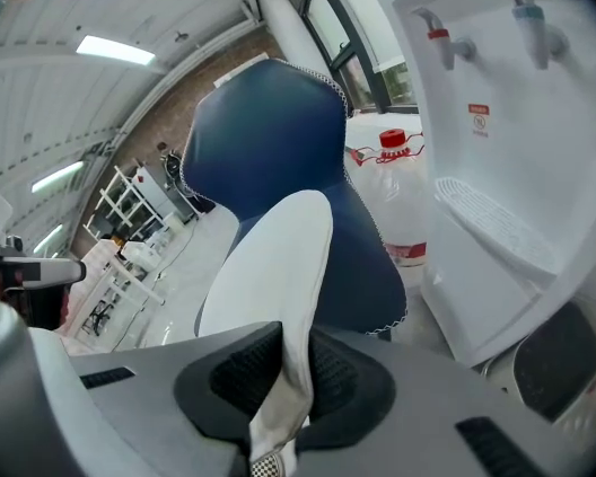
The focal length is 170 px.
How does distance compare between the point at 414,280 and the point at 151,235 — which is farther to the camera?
the point at 151,235

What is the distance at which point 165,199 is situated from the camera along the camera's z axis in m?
3.015

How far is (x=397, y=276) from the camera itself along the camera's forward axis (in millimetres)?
206

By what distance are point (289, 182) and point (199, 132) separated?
0.297 metres

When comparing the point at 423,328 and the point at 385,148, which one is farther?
the point at 423,328

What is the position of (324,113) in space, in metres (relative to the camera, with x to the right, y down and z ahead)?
(0.060, -0.272, 0.323)

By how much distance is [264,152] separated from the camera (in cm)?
40.0

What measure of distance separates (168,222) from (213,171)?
3.539 m

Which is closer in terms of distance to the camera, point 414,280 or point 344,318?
point 344,318

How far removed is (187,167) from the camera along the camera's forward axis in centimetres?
41.0

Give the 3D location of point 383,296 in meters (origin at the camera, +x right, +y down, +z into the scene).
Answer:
(0.106, 0.071, 0.196)

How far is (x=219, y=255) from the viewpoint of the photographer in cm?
158.5

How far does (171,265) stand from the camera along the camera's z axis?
1970mm

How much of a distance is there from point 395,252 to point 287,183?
0.367 m

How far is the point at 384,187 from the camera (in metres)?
0.385

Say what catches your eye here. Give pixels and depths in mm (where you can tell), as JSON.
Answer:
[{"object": "chair", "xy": [275, 126], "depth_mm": 362}, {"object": "cushion", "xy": [263, 262]}]

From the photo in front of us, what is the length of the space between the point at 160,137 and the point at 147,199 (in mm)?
1387

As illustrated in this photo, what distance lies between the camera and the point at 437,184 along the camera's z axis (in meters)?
0.251
